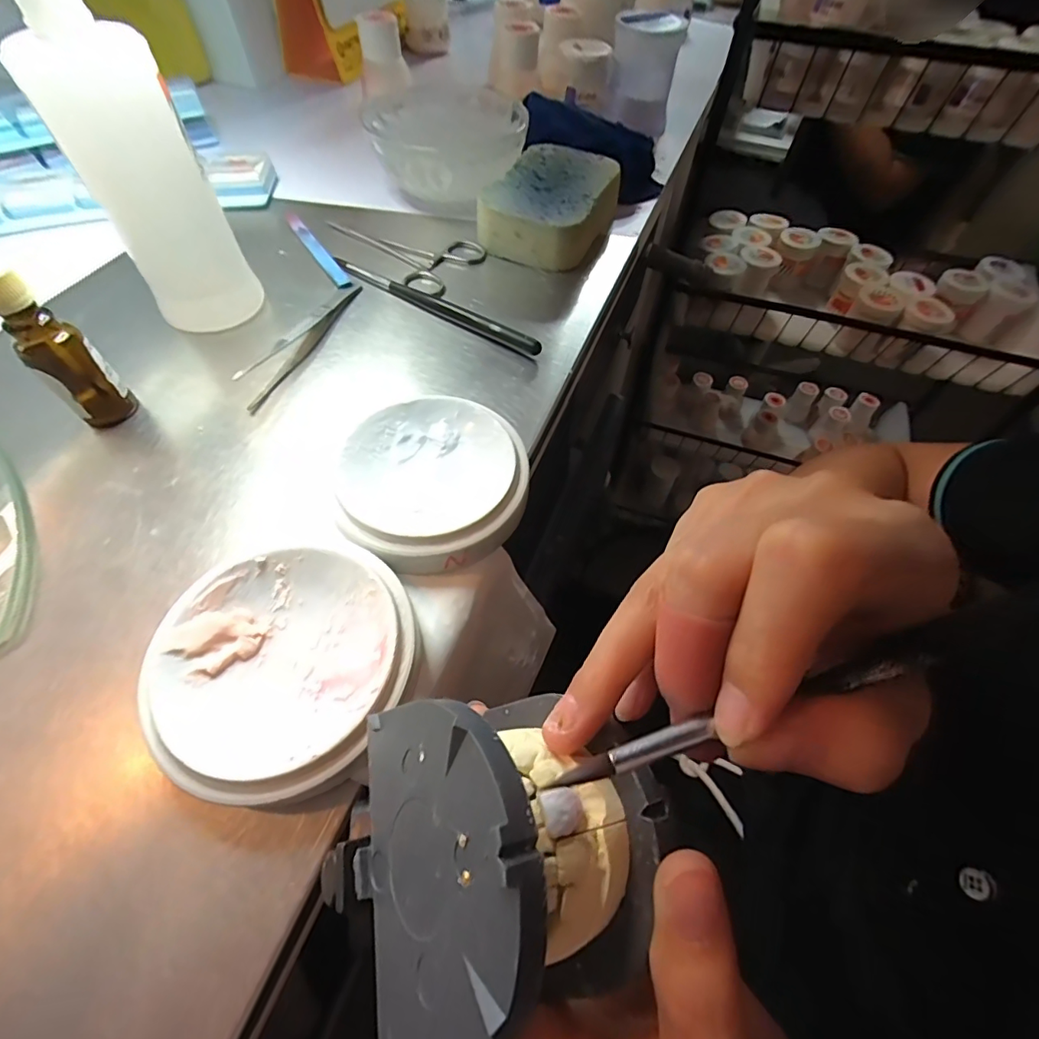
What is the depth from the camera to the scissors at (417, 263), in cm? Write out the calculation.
Edges: (329, 227), (484, 249)
Real span across the view ≈ 11.2 cm
Apparent span = √((484 − 329)² + (249 − 227)²) = 157 px
Focal length ≈ 490 px
Distance from the camera = focal length × real span / apparent span = 490 × 11.2 / 157 = 35.0 cm
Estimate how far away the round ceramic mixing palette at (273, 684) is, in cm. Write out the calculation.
Edges: (139, 674), (411, 674)
Real span across the view ≈ 10.0 cm
Apparent span = 411 − 139 = 272 px
Distance from the camera = focal length × real span / apparent span = 490 × 10.0 / 272 = 18.0 cm
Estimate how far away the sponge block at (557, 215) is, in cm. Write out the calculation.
Edges: (477, 206), (617, 206)
Real span across the view ≈ 10.3 cm
Apparent span = 617 − 477 = 140 px
Distance from the camera = focal length × real span / apparent span = 490 × 10.3 / 140 = 36.0 cm
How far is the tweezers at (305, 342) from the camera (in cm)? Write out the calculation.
Edges: (361, 287), (247, 411)
Real span across the view ≈ 10.0 cm
Apparent span = √((361 − 247)² + (411 − 287)²) = 168 px
Distance from the camera = focal length × real span / apparent span = 490 × 10.0 / 168 = 29.2 cm
